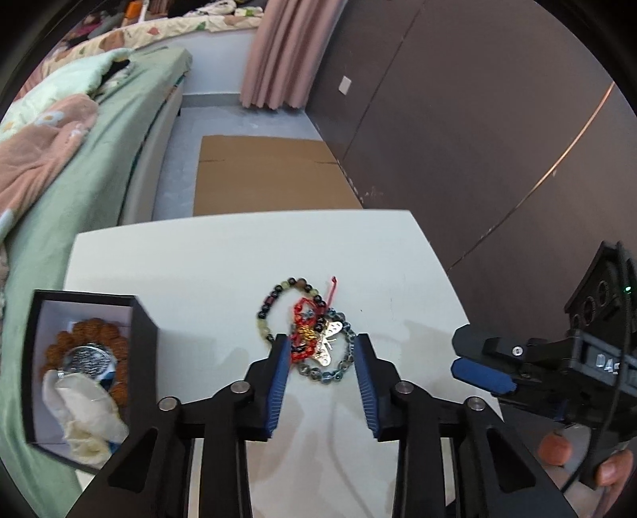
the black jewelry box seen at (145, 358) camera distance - 122 mm
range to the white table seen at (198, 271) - 196 mm
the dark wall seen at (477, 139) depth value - 473 mm
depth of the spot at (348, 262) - 251 mm
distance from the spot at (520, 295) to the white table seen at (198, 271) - 637 mm
